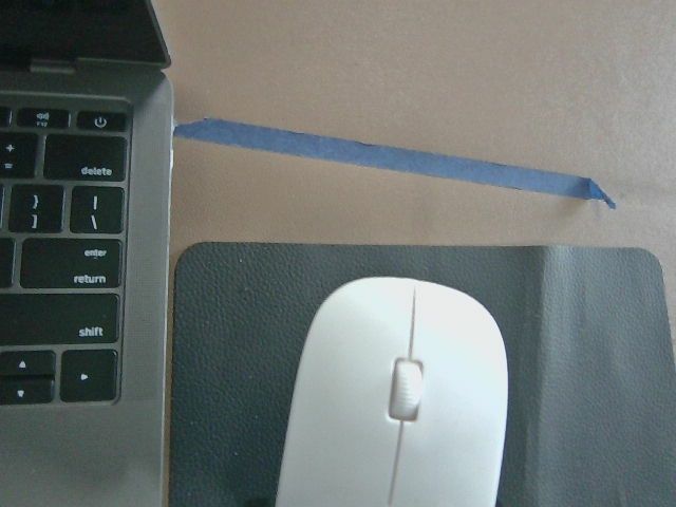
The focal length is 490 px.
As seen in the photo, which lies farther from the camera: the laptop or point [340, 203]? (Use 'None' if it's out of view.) Point [340, 203] is deeper.
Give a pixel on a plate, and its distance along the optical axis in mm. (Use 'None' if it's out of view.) None
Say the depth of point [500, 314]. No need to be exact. I'd estimate 201mm.
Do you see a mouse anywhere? Yes
